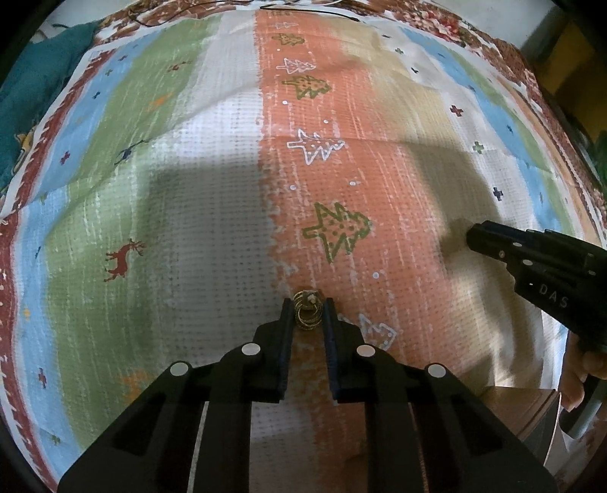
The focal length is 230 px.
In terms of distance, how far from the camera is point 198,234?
127 mm

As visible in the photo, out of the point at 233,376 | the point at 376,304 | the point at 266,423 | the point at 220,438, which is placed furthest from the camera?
the point at 376,304

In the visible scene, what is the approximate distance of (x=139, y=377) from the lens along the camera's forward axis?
94 mm

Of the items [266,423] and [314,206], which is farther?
[314,206]

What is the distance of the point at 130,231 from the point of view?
120 millimetres

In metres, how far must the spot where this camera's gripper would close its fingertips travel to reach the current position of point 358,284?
0.033

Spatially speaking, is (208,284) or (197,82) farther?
(197,82)

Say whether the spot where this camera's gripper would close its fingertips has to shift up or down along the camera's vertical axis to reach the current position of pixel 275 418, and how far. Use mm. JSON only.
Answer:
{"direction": "down", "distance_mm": 54}

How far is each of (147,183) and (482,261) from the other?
25.7cm

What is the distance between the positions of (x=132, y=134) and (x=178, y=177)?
0.084 metres

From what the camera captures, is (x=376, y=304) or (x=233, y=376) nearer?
(x=233, y=376)

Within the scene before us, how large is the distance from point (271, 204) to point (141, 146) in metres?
0.107

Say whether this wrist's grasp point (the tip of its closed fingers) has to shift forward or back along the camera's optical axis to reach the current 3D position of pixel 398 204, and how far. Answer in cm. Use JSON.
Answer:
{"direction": "forward", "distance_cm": 2.1}

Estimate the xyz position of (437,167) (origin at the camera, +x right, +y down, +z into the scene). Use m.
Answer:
(0.114, -0.073, 0.172)

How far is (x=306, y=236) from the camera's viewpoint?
0.446 feet

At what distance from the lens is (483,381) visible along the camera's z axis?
0.396 ft

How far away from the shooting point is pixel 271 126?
0.155 meters

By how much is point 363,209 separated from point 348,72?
6.43 inches

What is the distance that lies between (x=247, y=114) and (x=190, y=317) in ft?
0.473

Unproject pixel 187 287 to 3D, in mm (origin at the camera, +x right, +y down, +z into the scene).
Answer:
(-67, 21, 117)

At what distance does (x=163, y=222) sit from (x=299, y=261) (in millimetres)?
89

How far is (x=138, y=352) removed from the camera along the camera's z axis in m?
0.099

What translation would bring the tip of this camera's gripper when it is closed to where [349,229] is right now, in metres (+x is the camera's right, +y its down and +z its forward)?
(0.026, -0.048, 0.011)

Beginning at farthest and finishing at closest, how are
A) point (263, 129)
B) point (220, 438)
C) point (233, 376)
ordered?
point (263, 129), point (233, 376), point (220, 438)

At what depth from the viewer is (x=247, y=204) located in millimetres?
138

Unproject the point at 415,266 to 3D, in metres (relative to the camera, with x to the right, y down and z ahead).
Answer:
(0.070, 0.011, 0.140)

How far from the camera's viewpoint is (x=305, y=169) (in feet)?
0.494
